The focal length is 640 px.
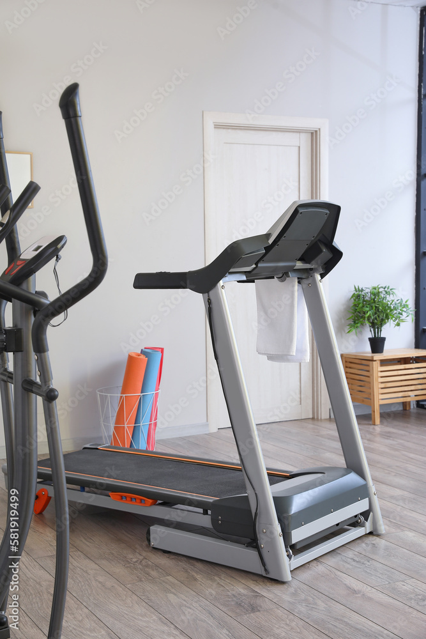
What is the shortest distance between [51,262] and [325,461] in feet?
6.47

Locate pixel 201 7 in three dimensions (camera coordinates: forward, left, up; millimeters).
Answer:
(4250, 76, 2065)

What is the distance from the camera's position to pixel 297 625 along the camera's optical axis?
188 centimetres

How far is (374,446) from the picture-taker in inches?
156

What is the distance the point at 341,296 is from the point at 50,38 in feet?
8.79

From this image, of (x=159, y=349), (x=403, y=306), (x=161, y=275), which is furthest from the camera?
(x=403, y=306)

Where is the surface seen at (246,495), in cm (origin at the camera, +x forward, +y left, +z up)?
(232, -12, -64)

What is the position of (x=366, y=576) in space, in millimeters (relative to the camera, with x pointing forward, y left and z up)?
(2207, -529, -881)

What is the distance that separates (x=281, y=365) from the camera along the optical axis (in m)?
4.72

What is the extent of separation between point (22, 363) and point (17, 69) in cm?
274

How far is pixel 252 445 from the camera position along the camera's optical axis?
219cm

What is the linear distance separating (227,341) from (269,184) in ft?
8.69

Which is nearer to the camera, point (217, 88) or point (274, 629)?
point (274, 629)

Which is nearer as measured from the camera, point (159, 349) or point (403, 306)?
point (159, 349)

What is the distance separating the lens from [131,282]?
13.6 feet

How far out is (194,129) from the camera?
14.1 ft

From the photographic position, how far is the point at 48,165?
389cm

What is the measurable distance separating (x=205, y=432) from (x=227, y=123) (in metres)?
2.12

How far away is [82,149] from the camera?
1440mm

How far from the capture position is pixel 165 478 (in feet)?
8.77

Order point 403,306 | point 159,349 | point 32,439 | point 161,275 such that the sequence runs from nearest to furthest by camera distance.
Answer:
point 32,439, point 161,275, point 159,349, point 403,306

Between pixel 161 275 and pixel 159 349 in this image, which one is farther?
pixel 159 349

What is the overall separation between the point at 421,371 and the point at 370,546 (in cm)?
267
